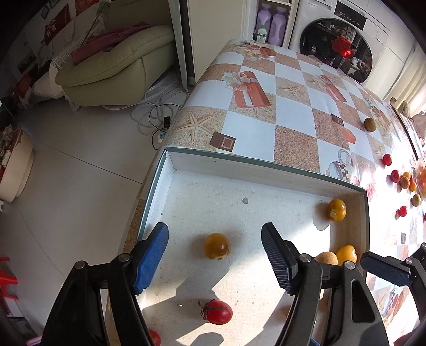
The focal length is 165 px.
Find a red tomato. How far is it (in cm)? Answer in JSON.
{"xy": [218, 311], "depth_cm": 9.3}
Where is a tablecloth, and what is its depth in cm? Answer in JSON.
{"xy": [250, 127], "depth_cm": 18.4}
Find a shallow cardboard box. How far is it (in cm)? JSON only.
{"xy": [265, 164], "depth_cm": 12.7}
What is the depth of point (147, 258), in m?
0.075
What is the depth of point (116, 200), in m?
0.732
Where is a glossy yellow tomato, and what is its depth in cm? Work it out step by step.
Position in the image: (217, 246)
Edge pixels: (203, 246), (230, 246)
Size in pixels = 230 - 203 = 27 px
Real size ≈ 2.1 cm
Depth = focal length × real size / size in pixels = 165 × 2.1 / 27 = 12.8 cm
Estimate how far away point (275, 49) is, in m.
0.286
